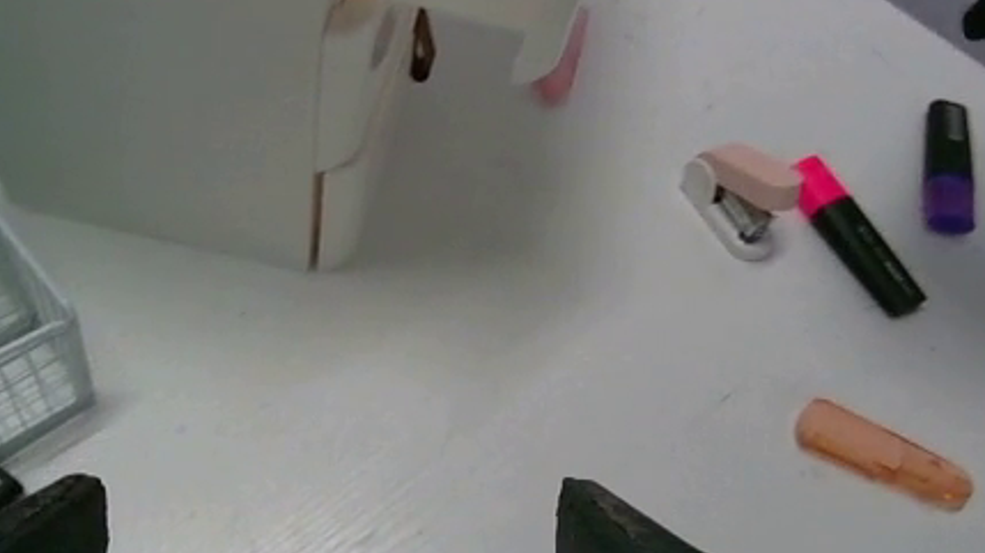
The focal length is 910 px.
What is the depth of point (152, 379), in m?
0.439
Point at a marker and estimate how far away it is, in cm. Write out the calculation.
Pixel: (827, 205)
Opposite edges: (795, 163), (908, 314)
Span in pixels = √((908 − 795)² + (314 − 163)²) = 189 px
Real span ≈ 10.7 cm
Depth = focal length × real span / span in pixels = 910 × 10.7 / 189 = 51.5 cm
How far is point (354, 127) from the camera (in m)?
0.395
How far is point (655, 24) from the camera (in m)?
0.595
